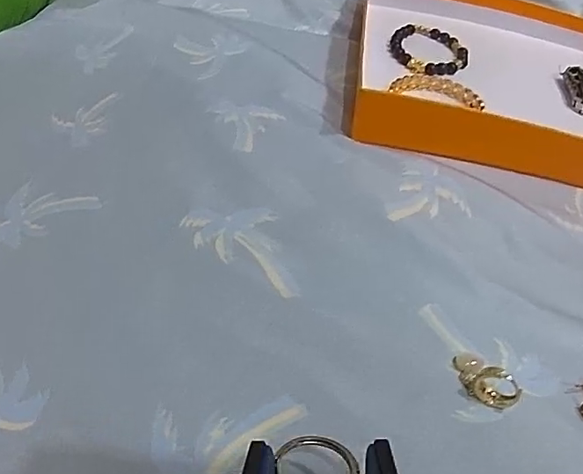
(1) What's the z-distance of the bedspread at (53, 290) from the camera? Use mm. Leave out the unit.
Solution: 176
(2) Estimate how far from the lens the dark clip at (581, 88) is. Use mm. Leave out the unit.
Solution: 327
(3) Check: the orange box at (510, 145) nearer than 570 mm to camera?
Solution: Yep.
(4) Give the depth of pixel (368, 195) relative to the camera. Use mm. Leave out the unit.
Solution: 231
(5) Under 330 mm from the camera, pixel (531, 175)?
Solution: Yep.
